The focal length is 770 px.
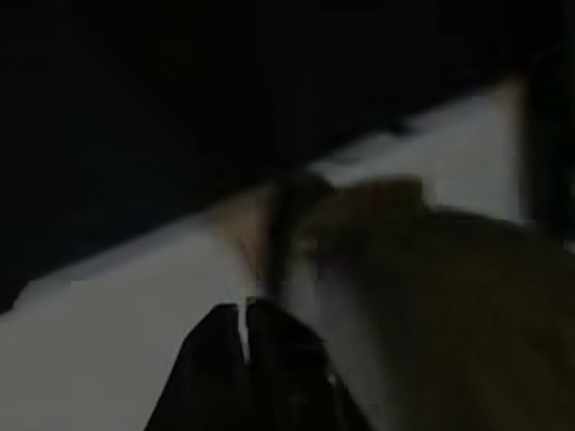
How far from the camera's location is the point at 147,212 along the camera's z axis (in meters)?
0.579

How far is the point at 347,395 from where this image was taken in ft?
0.281

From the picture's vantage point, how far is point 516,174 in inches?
25.16

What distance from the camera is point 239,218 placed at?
0.600 meters

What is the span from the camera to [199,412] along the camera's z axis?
80 mm

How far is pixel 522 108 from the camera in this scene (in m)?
0.626

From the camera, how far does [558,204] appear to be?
64.3 centimetres
